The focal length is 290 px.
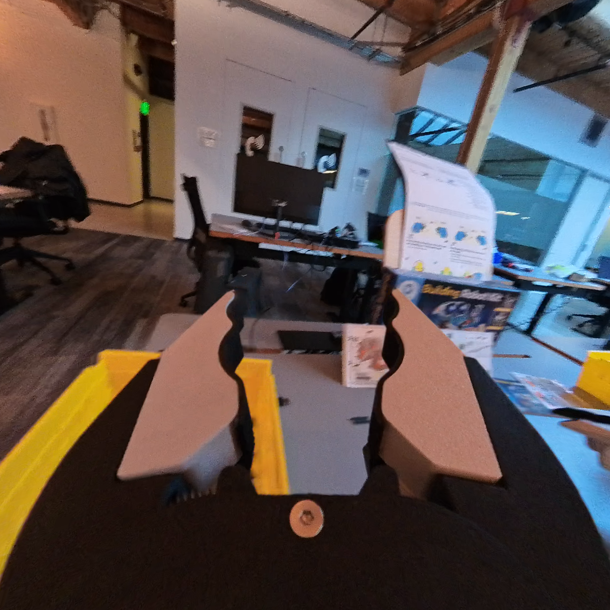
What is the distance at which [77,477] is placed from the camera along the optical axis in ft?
0.20

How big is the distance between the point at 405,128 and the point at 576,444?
16.484ft

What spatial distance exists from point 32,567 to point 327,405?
1.582 ft

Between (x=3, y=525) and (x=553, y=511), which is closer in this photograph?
(x=553, y=511)

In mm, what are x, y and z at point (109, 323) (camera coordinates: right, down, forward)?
(-1308, 138, 2004)

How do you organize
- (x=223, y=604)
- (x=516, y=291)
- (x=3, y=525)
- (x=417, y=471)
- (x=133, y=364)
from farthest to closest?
1. (x=516, y=291)
2. (x=133, y=364)
3. (x=3, y=525)
4. (x=417, y=471)
5. (x=223, y=604)

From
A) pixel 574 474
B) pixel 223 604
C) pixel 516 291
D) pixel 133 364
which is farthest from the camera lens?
pixel 516 291

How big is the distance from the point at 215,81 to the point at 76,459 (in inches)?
193.57

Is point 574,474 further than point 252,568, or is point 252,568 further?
point 574,474

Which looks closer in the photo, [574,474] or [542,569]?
[542,569]

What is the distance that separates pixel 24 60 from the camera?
17.024ft

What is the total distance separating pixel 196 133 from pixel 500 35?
3537 millimetres

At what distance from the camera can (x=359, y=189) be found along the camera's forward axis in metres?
4.88

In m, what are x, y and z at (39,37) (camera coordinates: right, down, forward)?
(-4.334, -4.357, 5.123)

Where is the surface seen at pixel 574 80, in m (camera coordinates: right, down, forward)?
(3.888, -3.214, 4.178)

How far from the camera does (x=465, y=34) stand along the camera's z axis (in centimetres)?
318.8

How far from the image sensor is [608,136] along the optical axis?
483.7 cm

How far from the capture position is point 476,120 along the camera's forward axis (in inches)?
117.92

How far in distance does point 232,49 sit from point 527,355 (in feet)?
15.49

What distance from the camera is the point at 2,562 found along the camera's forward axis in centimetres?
21.4

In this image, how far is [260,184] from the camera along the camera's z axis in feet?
5.70

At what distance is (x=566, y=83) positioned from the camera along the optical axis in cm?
421.1

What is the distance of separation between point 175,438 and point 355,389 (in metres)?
0.53
